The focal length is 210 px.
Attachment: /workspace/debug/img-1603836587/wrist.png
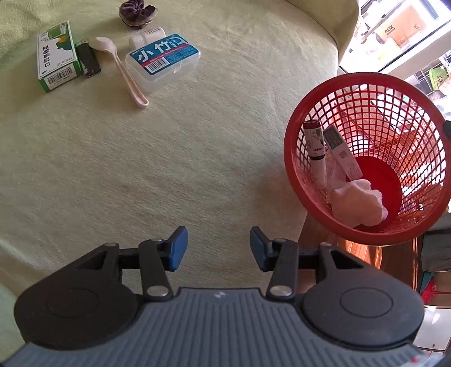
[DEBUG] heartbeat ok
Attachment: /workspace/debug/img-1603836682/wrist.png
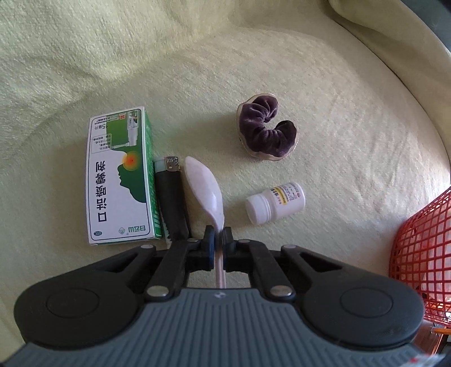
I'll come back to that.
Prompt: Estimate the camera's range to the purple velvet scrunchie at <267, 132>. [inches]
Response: Around 6.6 inches.

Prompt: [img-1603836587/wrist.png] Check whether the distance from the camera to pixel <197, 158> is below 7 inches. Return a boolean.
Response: False

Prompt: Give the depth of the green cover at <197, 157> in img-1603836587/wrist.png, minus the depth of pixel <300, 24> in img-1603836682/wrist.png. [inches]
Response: -2.2 inches.

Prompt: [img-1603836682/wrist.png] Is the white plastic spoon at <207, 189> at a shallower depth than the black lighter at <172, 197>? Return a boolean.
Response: True

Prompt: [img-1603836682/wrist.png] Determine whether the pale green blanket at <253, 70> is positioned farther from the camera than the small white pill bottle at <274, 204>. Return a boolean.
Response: True

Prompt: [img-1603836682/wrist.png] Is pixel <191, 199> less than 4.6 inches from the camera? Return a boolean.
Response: False

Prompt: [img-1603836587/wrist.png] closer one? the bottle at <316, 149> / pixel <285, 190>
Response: The bottle at <316, 149>.

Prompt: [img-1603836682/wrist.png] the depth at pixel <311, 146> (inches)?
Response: Around 8.2 inches.

